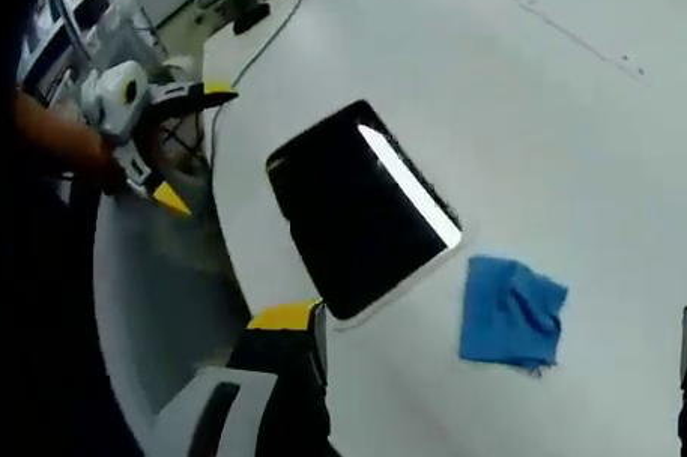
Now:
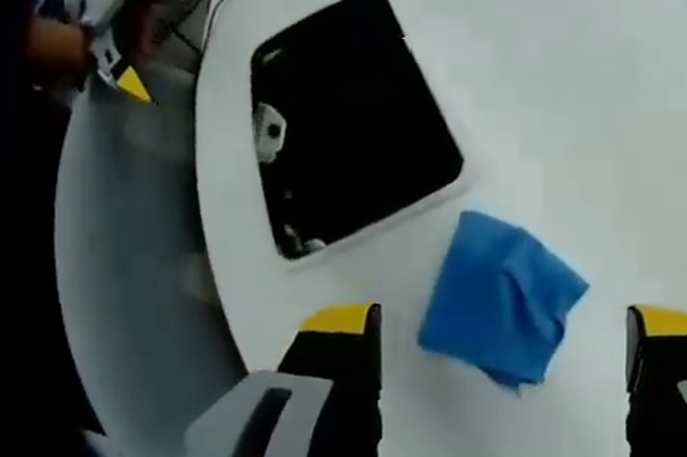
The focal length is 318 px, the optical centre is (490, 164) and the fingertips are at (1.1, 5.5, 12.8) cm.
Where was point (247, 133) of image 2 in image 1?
[276, 228]
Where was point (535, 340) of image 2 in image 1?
[543, 335]
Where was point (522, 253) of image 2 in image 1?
[519, 277]
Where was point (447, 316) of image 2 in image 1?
[476, 333]
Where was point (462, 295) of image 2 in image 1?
[483, 315]
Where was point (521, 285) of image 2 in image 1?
[523, 298]
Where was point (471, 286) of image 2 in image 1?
[488, 308]
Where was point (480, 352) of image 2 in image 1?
[505, 352]
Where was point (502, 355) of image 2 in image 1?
[522, 349]
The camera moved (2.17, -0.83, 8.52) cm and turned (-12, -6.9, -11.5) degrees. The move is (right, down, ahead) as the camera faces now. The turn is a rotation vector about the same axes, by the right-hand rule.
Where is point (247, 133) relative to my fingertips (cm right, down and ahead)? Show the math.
In image 1: (276, 228)
Lens distortion: too large to triangulate
Depth ≈ 22.5 cm
Right of the camera ≈ -22.1 cm
Down from the camera ≈ -2.9 cm
Offset = (right, down, depth) - fingertips = (-22.1, -2.9, 22.5) - (1.1, 5.5, 12.8) = (-23.2, -8.4, 9.7) cm
Between the fingers? no
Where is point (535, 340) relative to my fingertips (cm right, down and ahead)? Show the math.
In image 1: (543, 335)
Lens distortion: noticeable, but triangulation still works here
Corrected for the turn = (543, 335) rotated by (12, 6.9, 11.5) degrees = (550, 270)
Parallax in y = 270 - 340 = -70 px
Pixels from centre = 270 - 164 = 106 px
Depth = (focal length * move down - pixels from centre * move ahead) / parallax = (318 * (-0.83) - 106 * 8.52) / (-70) = (-263.94 - 903.12) / (-70) = -1167.06 / (-70) = 16.7 cm
Right of the camera ≈ 2.7 cm
Down from the camera ≈ 10.4 cm
Offset = (right, down, depth) - fingertips = (2.7, 10.4, 16.7) - (1.1, 5.5, 12.8) = (1.6, 4.9, 3.9) cm
Between the fingers? no
